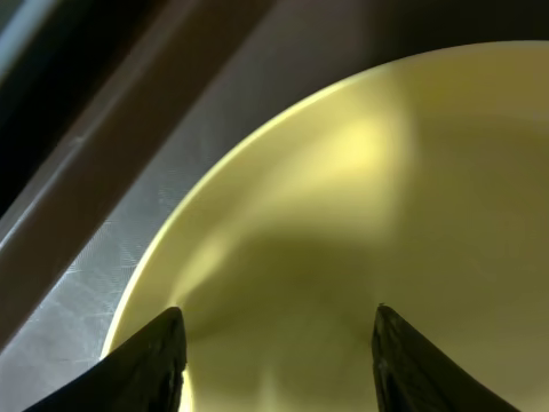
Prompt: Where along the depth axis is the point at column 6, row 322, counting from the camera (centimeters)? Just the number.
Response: 9.9

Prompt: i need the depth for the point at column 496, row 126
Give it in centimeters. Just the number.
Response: 9.0

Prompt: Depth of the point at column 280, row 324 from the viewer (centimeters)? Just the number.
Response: 9.7

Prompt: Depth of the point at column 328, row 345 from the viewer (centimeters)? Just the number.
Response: 9.8

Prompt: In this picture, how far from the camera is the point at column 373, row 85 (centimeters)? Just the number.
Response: 8.6

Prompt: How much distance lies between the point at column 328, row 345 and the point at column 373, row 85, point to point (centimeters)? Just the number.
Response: 6.6

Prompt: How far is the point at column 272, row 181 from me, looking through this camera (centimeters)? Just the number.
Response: 9.3

